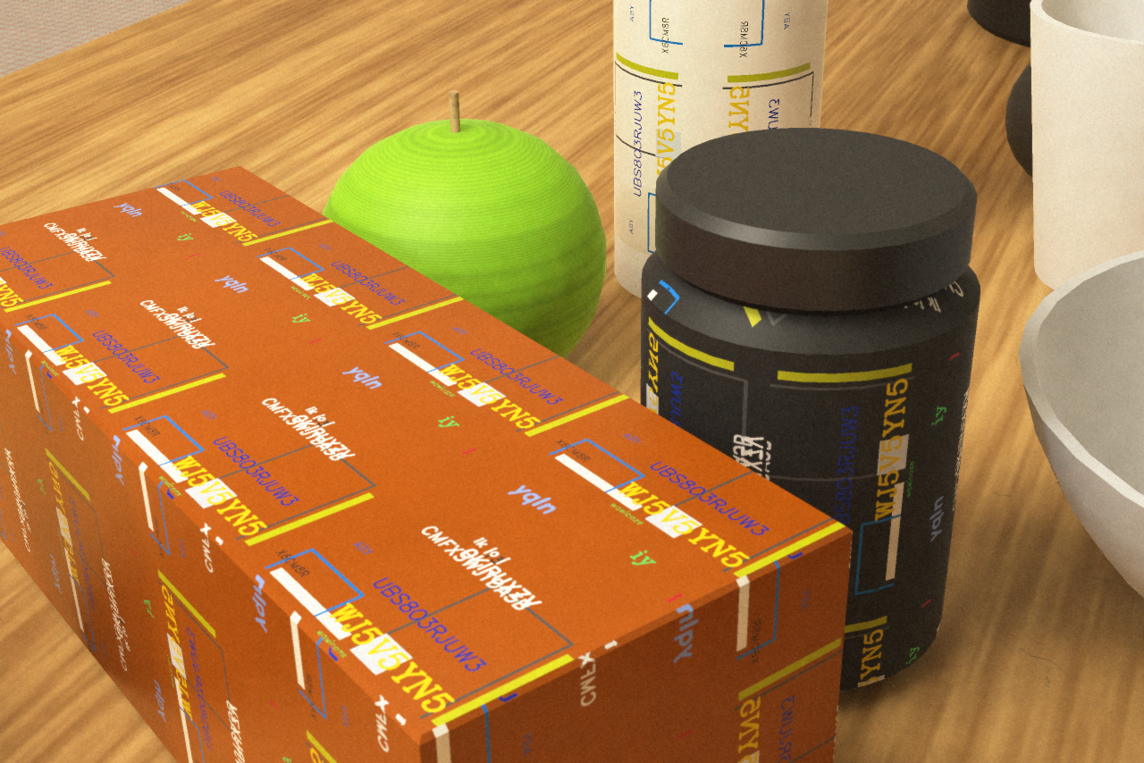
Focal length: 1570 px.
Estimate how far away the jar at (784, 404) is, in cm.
29.0
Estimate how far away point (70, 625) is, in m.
0.33
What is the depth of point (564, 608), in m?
0.22
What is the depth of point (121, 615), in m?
0.29
